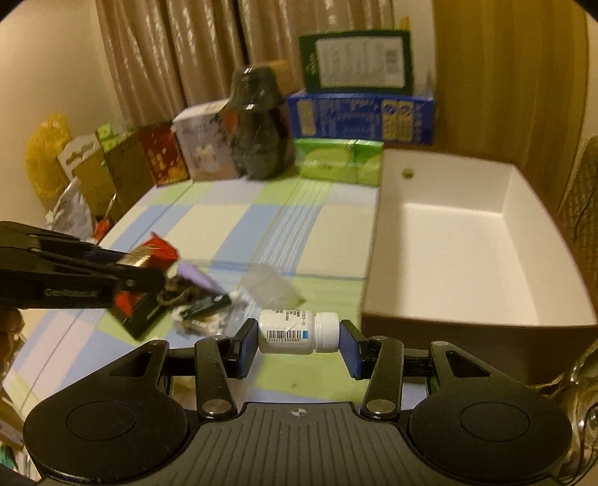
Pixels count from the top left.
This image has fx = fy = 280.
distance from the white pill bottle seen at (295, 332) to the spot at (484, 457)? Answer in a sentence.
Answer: They're about 4.4 inches apart.
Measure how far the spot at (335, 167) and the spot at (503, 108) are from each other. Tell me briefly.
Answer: Just about 19.8 inches.
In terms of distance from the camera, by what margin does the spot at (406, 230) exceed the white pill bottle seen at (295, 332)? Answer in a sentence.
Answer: The spot at (406, 230) is 11.6 inches farther back.
